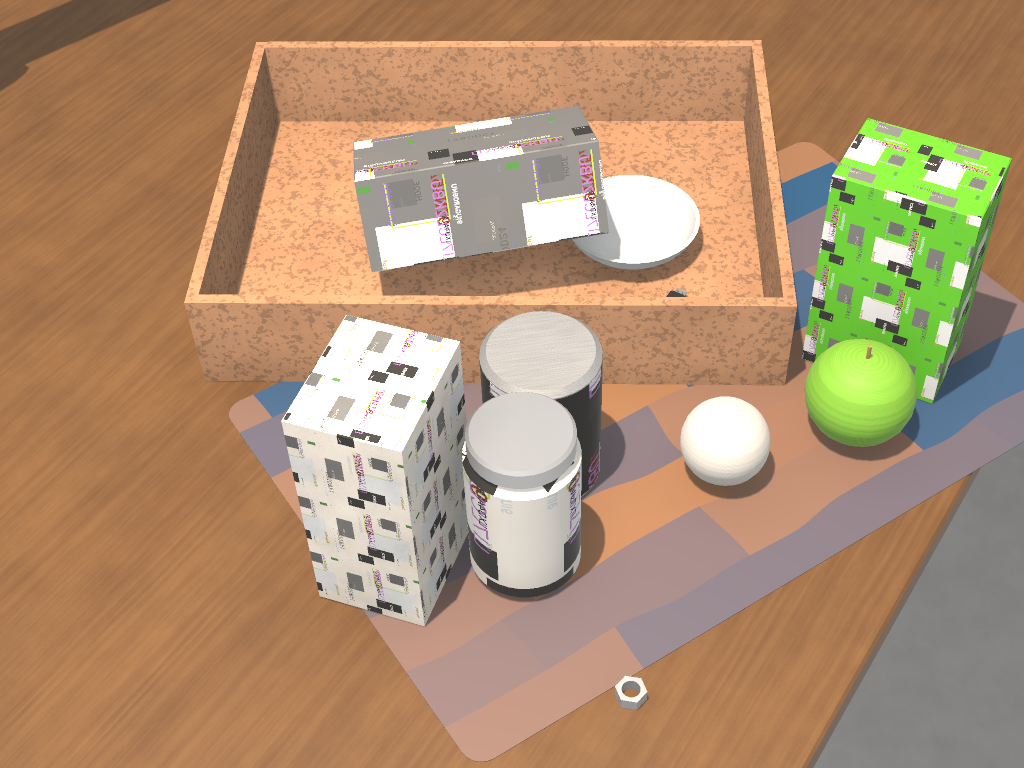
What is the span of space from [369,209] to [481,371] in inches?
7.10

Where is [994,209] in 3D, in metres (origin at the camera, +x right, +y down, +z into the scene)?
(0.301, -0.109, 0.910)

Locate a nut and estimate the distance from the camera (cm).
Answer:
(631,684), 83.6 cm

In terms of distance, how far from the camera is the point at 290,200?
1141 millimetres

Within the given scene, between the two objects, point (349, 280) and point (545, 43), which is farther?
point (545, 43)

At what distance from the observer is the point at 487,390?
2.861 ft

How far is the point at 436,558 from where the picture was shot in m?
0.862

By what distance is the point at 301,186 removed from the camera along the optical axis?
1.153 metres

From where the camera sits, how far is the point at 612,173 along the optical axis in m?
1.152

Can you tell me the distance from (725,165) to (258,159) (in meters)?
0.367

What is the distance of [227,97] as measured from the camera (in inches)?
48.92

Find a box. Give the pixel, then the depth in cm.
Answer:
(479, 188), 99.3 cm

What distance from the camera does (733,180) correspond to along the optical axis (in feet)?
3.746

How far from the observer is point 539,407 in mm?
829

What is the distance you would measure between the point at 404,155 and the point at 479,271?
11.0 centimetres

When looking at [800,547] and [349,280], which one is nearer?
[800,547]

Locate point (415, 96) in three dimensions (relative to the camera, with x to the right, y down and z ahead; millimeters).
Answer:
(-79, -234, 1188)

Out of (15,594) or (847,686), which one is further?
(15,594)

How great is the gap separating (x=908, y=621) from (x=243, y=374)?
0.949 m
